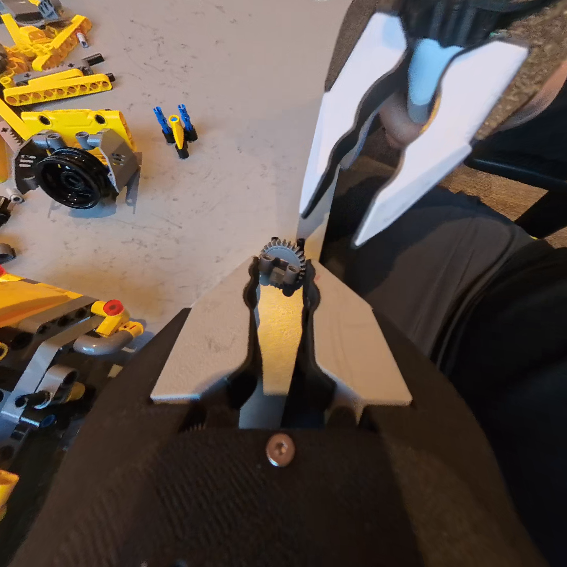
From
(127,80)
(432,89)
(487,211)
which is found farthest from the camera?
(487,211)

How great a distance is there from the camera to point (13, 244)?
0.497ft

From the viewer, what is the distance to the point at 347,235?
18.9cm

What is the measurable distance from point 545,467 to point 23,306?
276 mm

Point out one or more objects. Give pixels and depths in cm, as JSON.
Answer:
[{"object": "small grey toothed gear assembly", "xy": [280, 267], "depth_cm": 14.1}, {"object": "yellow cone", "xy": [178, 129], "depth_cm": 16.9}]

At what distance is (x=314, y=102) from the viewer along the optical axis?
0.201 meters

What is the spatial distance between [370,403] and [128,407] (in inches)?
2.47

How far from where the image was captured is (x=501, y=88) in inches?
3.90

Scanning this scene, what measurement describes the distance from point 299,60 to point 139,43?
0.144 meters

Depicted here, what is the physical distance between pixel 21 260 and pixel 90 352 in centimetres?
10.0

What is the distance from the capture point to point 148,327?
140 mm

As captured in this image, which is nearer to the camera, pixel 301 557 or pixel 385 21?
pixel 301 557

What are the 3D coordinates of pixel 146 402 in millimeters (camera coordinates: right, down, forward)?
(-36, 31, 62)

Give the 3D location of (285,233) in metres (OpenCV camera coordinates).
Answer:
(0.002, -0.035, 0.163)

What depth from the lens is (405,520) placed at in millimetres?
41

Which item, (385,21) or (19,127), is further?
(19,127)

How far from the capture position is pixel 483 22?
10.3cm

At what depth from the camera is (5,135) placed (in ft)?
0.546
